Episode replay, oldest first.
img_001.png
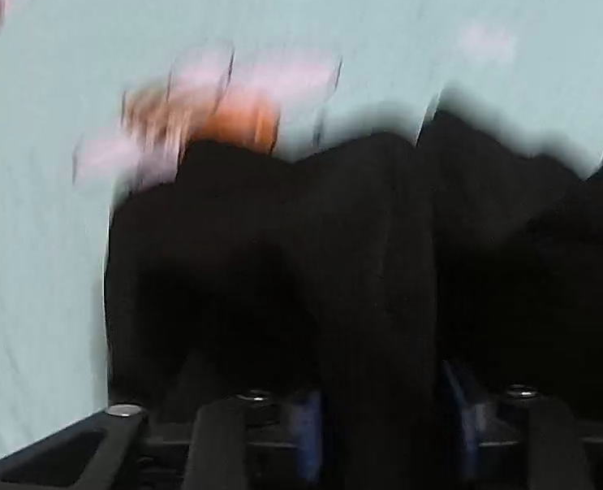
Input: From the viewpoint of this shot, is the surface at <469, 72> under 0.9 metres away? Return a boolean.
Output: True
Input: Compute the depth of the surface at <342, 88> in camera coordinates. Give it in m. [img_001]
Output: 0.410 metres.
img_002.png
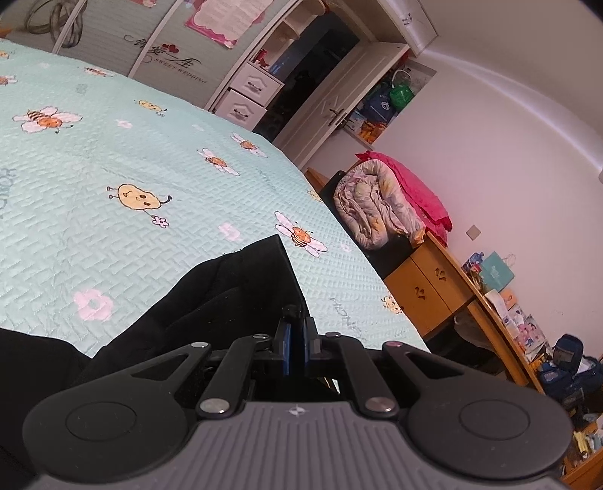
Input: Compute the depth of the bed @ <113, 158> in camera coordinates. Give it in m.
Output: 0.483 metres.
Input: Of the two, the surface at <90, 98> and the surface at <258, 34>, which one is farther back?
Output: The surface at <258, 34>.
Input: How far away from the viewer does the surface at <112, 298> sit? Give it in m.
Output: 0.302 metres.
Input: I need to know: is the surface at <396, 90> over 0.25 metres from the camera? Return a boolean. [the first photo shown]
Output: True
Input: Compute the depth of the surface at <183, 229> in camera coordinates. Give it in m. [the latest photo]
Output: 0.499 metres.
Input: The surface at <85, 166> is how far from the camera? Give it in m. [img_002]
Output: 0.408 metres.
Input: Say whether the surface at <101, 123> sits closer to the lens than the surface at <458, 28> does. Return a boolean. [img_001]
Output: True
